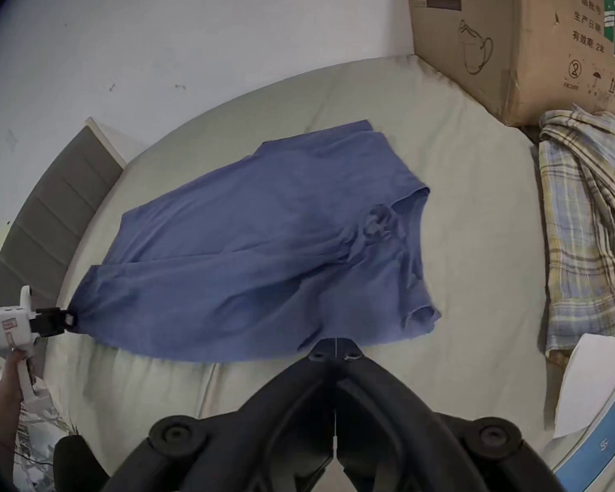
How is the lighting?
Somewhat dim and uneven
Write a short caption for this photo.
A crumpled blue cloth lies on a pale bed while a hand-held gripper holds one end.
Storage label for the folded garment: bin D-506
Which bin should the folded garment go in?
The folded garment should go in bin D-506.
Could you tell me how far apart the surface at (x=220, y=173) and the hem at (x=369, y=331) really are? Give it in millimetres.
380 millimeters
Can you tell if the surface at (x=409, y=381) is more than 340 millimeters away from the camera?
no
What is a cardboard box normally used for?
Storing or shipping things
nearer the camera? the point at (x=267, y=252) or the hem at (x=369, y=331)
the hem
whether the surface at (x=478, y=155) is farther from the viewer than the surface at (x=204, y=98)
no
